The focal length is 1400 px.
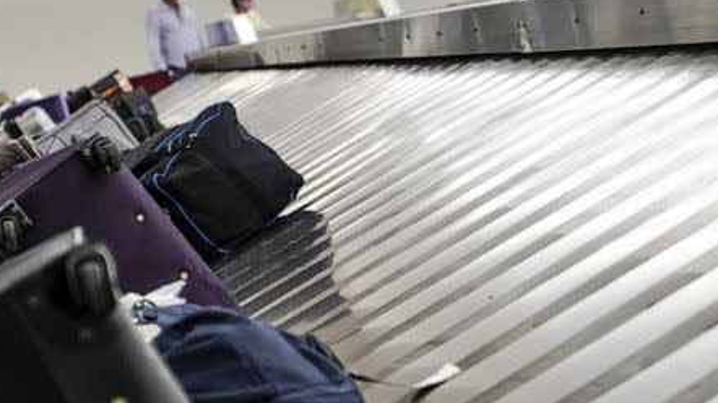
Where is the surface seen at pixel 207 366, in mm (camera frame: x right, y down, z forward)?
(-206, 223, 1896)

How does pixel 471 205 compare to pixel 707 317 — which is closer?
pixel 707 317

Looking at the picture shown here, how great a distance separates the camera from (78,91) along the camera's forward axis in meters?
7.15

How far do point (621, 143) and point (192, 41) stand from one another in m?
11.3

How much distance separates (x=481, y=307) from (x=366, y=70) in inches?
154

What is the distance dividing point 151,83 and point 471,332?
49.4 ft

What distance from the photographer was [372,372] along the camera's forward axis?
240cm

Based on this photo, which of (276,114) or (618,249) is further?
(276,114)

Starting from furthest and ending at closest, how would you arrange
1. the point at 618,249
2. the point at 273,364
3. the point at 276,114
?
the point at 276,114 > the point at 618,249 > the point at 273,364

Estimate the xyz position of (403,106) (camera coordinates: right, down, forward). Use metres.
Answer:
(0.15, -0.33, 4.82)

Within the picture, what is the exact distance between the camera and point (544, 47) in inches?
172

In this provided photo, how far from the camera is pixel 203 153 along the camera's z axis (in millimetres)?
3797

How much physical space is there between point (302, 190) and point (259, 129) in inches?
67.1

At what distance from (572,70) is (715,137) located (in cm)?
130

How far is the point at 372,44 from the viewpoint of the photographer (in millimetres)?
6354

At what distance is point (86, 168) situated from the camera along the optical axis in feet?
10.2

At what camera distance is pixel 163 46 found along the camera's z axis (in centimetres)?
1399

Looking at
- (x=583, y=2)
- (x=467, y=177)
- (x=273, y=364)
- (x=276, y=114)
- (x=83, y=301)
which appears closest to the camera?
(x=83, y=301)

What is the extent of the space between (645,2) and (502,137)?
519mm

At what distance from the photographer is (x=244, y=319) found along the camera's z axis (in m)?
2.02

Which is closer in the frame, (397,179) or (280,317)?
(280,317)

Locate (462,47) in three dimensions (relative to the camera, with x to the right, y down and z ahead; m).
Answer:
(0.38, -0.57, 5.18)

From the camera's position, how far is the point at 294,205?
13.5 ft
